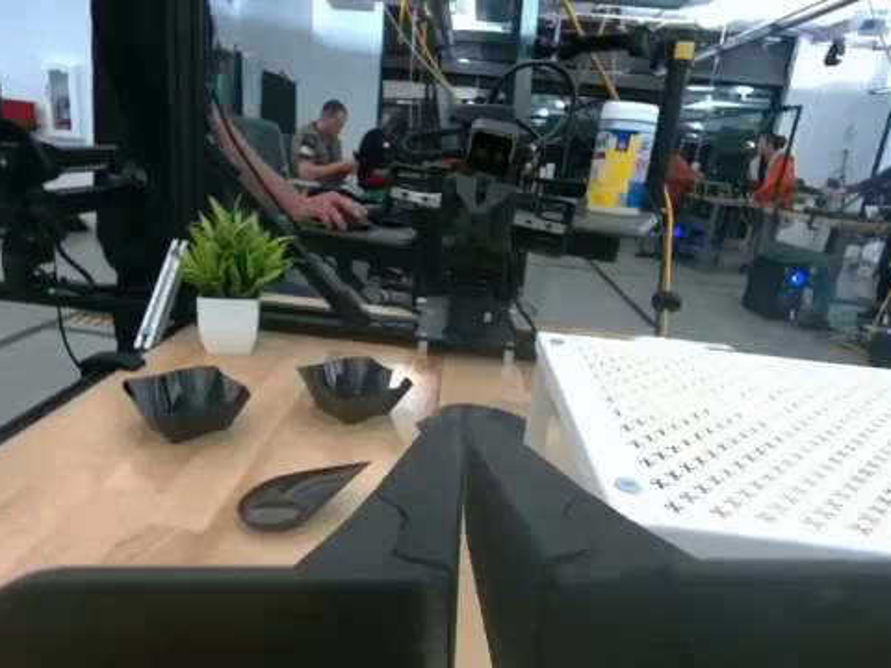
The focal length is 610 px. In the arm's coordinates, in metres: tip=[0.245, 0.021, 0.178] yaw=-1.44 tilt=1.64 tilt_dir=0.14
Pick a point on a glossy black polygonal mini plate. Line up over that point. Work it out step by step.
Glossy black polygonal mini plate: at (192, 399)
Going straight down, the gripper lands: below the image
Error right in the image ≈ -0.173 m
Error up in the image ≈ 0.362 m
Image right, in the arm's axes = (cos(yaw), sin(yaw)) = (cos(-1.44), sin(-1.44)) = (0.130, -0.991)
Image up, in the arm's axes = (-sin(yaw), cos(yaw)) = (0.991, 0.130)
Move = error right × image right + error up × image up = -0.173 × (0.130, -0.991) + 0.362 × (0.991, 0.130) = (0.336, 0.219) m
Goal = tip + move = (0.245, 0.021) + (0.336, 0.219) = (0.581, 0.240) m
Length of the move = √(0.336² + 0.219²) = 0.401 m
Already lined up (within 0.02 m)? 0.401 ≥ 0.02, so no
